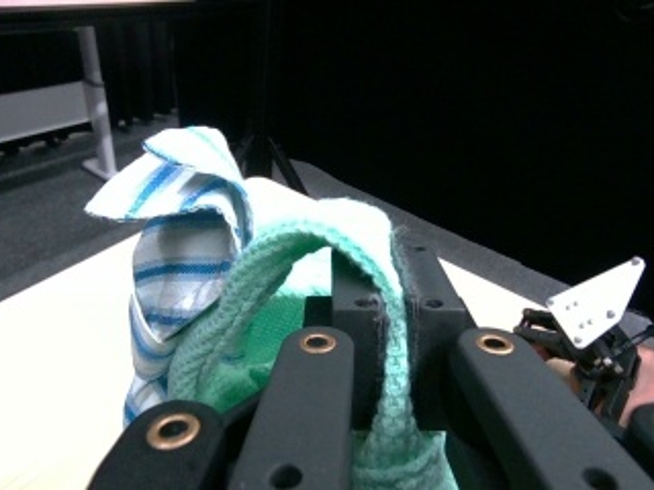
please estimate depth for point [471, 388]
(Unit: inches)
approximately 2.6 in
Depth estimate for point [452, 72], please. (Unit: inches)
approximately 47.3 in
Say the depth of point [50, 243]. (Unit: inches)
approximately 59.0 in
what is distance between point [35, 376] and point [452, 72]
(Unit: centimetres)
approximately 116.7 cm
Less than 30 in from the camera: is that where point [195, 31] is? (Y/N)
N
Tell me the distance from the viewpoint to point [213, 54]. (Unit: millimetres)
approximately 1491 mm
